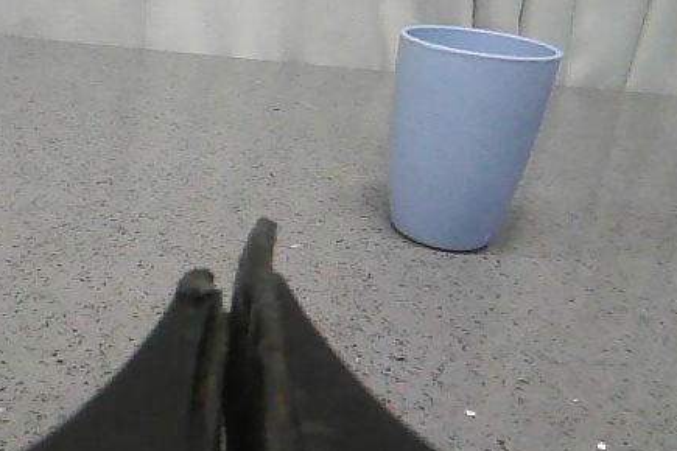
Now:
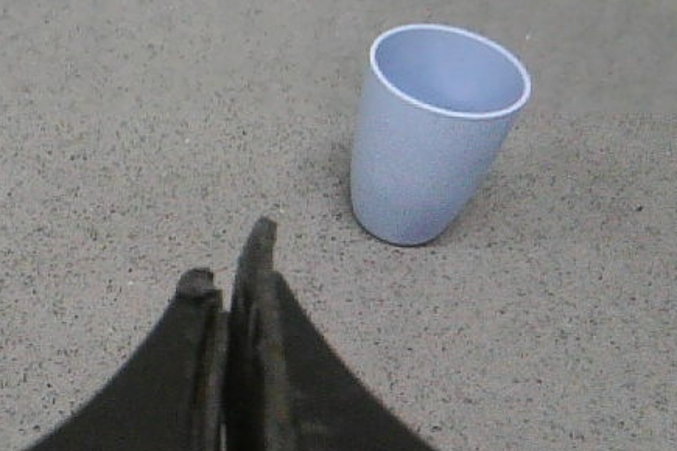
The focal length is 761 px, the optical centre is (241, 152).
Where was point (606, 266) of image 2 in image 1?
[673, 274]
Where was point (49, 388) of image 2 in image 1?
[73, 332]
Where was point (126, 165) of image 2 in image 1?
[154, 189]
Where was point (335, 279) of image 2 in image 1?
[383, 272]
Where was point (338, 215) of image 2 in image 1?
[378, 229]
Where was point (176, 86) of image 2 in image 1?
[201, 146]
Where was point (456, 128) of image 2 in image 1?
[498, 74]
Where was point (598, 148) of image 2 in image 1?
[635, 200]
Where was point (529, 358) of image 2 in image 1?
[614, 334]
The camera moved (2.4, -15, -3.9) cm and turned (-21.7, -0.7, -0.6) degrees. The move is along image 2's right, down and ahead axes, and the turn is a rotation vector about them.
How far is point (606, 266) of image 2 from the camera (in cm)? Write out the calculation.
Same point in image 1: (673, 274)
Lens distortion: small
Corrected for the turn = (673, 274) rotated by (21.7, 0.7, 0.6) degrees = (690, -13)
Disparity in y = -13 − 266 = -279 px
Pixels from centre = -13 − 152 = -165 px
Depth = (focal length × move down − pixels from centre × move ahead) / disparity = (761 × (-15) − (-165) × (-3.9)) / (-279) = (-11415 − 643.5) / (-279) = -12058.5 / (-279) = 43.2 cm
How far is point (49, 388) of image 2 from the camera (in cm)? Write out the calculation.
Same point in image 1: (73, 332)
Lens distortion: small
Corrected for the turn = (73, 332) rotated by (21.7, 0.7, 0.6) degrees = (85, 38)
Disparity in y = 38 − 388 = -350 px
Pixels from centre = 38 − 152 = -114 px
Depth = (focal length × move down − pixels from centre × move ahead) / disparity = (761 × (-15) − (-114) × (-3.9)) / (-350) = (-11415 − 444.6) / (-350) = -11859.6 / (-350) = 33.9 cm
